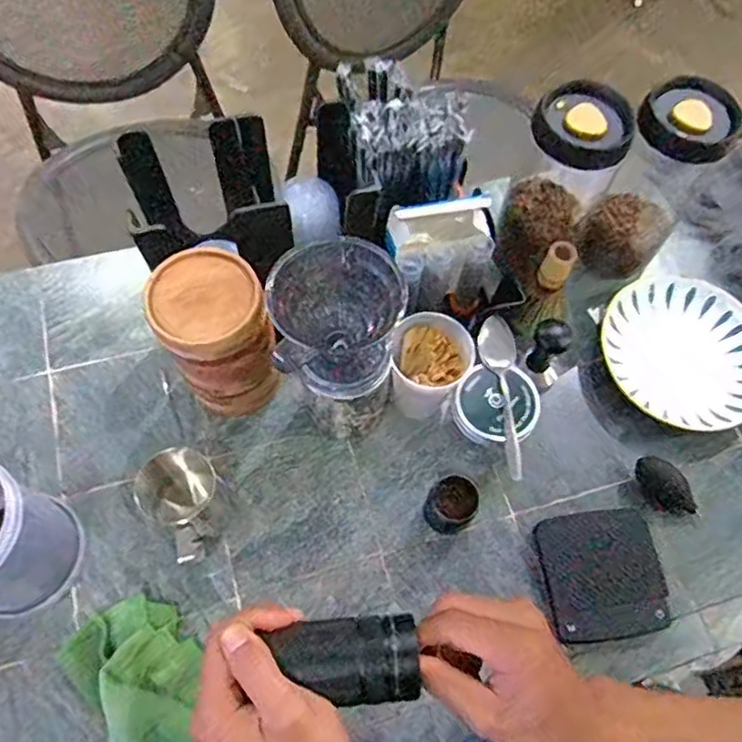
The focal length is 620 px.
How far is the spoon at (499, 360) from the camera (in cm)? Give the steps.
Edge pixels: (483, 323), (522, 479)
Physical size parallel to the image plane ~ 16.2 cm
Apparent size = sqrt((522 - 483)**2 + (479 - 323)**2) = 161 px
Distance = focal length * physical size / apparent size = 620 * 16.2 / 161 = 62.4 cm
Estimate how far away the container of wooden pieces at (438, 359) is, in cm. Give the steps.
Edge pixels: (427, 311), (427, 418)
Physical size parallel to the image plane ~ 11.3 cm
Apparent size = 418 - 311 = 107 px
Distance = focal length * physical size / apparent size = 620 * 11.3 / 107 = 65.5 cm
